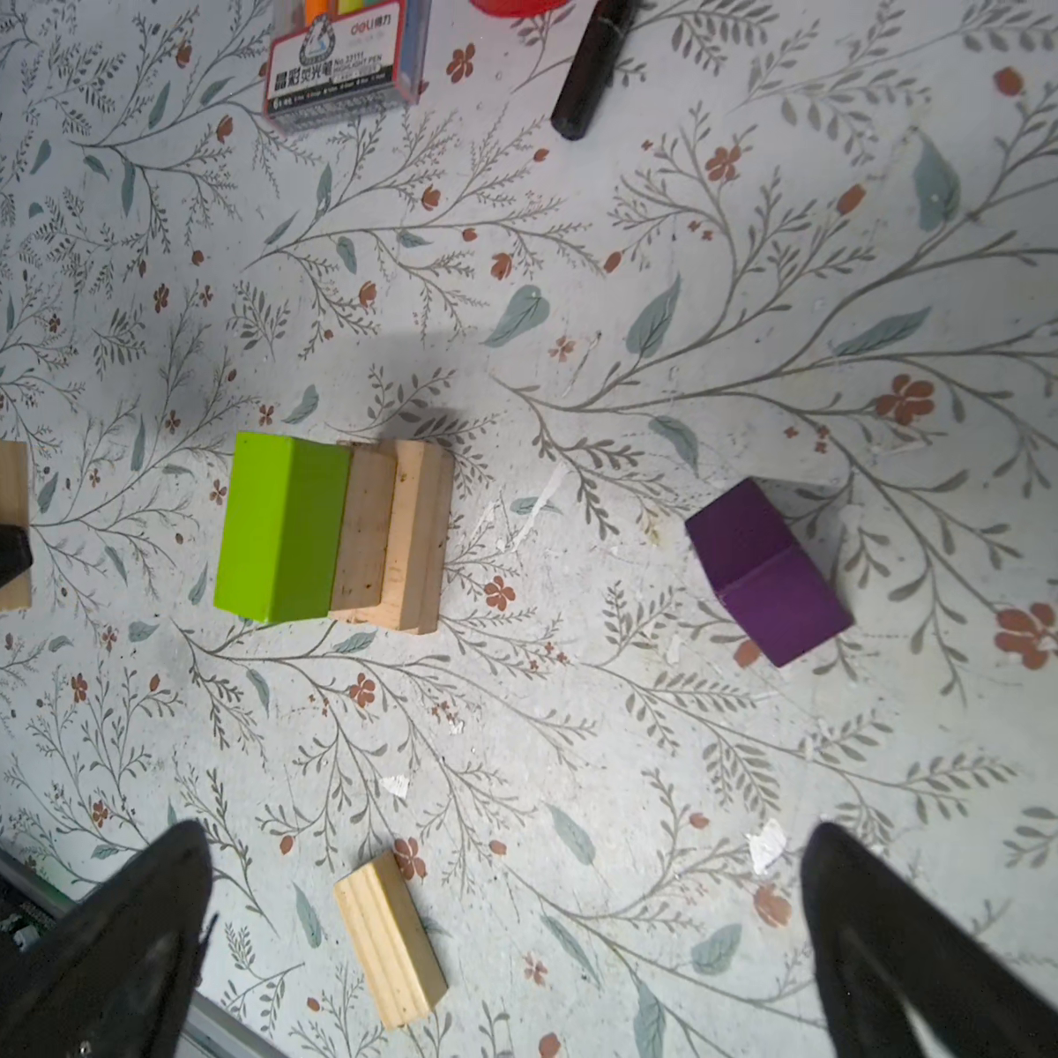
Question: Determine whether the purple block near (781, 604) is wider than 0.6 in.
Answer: Yes.

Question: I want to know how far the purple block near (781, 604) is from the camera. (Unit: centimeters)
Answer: It's 19.1 cm away.

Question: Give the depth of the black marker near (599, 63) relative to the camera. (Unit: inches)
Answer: The depth is 9.4 in.

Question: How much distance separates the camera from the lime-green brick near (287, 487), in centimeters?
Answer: Somewhere near 20.0 cm.

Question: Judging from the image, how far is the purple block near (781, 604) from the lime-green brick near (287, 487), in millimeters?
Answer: 166 mm or so.

